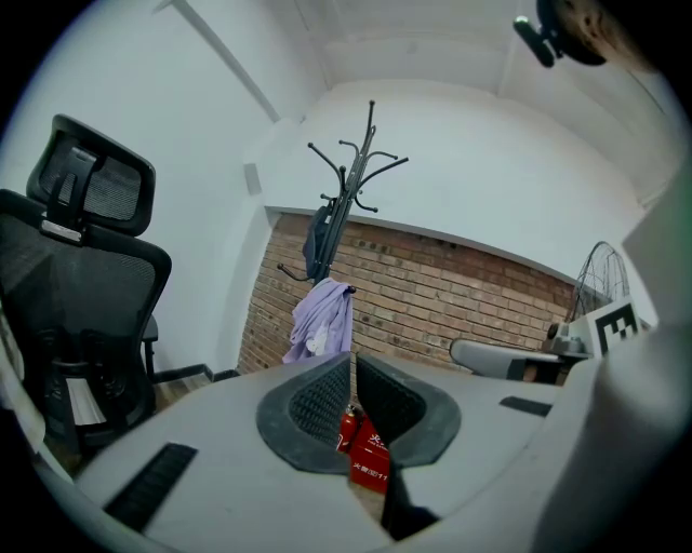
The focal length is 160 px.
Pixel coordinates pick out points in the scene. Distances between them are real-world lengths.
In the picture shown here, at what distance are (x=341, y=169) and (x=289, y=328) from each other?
94.6 cm

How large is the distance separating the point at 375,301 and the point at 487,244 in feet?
2.076

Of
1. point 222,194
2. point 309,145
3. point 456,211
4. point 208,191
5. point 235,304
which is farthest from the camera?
point 235,304

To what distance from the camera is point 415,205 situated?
0.753m

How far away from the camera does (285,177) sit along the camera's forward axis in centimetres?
103.8

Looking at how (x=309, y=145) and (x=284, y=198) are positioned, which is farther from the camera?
(x=284, y=198)

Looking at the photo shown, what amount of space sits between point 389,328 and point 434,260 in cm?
43.7

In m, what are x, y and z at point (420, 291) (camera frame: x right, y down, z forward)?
(0.378, 0.085, 0.817)

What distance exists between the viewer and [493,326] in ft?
2.189

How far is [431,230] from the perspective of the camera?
2.385 ft

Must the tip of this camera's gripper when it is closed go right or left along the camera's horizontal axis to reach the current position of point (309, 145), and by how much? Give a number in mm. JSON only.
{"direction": "left", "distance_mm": 148}

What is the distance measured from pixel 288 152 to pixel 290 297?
118.7 centimetres

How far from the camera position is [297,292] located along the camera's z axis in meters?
1.022

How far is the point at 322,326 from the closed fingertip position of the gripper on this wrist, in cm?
33.4

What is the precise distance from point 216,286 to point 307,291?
0.665m

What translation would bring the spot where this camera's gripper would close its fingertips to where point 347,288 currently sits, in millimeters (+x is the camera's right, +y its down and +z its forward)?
(-10, -14, 341)

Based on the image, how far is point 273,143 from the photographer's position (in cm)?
101.7

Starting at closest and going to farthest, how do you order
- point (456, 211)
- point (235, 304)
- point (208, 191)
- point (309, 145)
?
point (309, 145) < point (456, 211) < point (208, 191) < point (235, 304)

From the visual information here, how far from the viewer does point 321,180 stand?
36.88 inches

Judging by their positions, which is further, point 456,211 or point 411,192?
point 411,192

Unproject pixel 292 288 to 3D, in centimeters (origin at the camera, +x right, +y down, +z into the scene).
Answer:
(-36.6, 9.2, 103.7)

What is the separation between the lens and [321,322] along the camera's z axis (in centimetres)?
42.0

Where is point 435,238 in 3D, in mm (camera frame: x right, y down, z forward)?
(484, -206, 836)

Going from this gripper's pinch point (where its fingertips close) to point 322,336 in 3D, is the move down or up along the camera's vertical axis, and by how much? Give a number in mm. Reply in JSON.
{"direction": "down", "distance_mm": 113}

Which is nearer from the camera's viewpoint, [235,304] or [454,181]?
[454,181]

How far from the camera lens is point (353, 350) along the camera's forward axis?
0.859 meters

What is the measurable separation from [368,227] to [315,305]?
2.205ft
